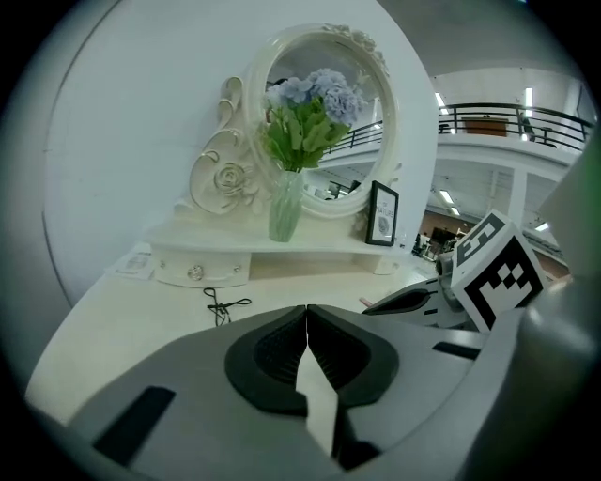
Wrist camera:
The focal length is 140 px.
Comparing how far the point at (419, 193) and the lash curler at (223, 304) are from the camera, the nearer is the lash curler at (223, 304).
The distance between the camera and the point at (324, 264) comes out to 43 cm.
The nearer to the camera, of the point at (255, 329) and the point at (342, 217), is the point at (255, 329).
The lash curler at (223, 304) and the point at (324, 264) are 31 cm apart.
